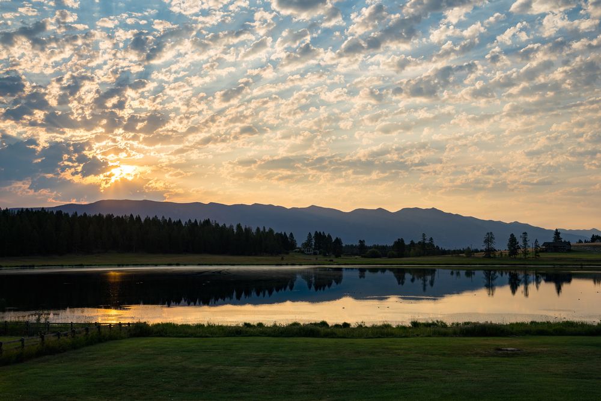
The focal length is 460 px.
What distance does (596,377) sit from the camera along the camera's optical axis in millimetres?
18203

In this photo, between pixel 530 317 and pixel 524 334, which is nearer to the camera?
pixel 524 334

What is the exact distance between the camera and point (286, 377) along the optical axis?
63.6ft

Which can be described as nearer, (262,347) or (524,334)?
(262,347)

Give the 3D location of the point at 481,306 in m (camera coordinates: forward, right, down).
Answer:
(57.38, 22.65, 13.30)

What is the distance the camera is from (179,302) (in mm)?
60406

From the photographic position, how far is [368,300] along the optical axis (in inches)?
2499

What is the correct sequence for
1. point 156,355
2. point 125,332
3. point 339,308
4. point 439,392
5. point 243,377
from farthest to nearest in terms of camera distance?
point 339,308, point 125,332, point 156,355, point 243,377, point 439,392

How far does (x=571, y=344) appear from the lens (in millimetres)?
26344

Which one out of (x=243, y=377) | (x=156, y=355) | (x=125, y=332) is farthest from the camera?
(x=125, y=332)

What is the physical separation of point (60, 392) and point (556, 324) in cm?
3545

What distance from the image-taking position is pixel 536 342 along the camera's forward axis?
27.8m

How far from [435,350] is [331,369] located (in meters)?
7.35

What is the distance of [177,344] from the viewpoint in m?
28.1

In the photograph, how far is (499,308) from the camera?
5641cm

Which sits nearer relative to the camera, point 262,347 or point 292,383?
point 292,383

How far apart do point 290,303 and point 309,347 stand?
33301 mm

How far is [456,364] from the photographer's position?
70.0 ft

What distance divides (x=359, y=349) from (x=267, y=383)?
8.82m

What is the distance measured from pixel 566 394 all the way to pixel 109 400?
52.5ft

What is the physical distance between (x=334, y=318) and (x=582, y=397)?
3241 cm

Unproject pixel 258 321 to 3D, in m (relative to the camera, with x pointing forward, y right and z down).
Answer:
(43.50, -4.02, 11.51)

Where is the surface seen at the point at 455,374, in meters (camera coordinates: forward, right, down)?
(19.27, 6.52, 7.32)
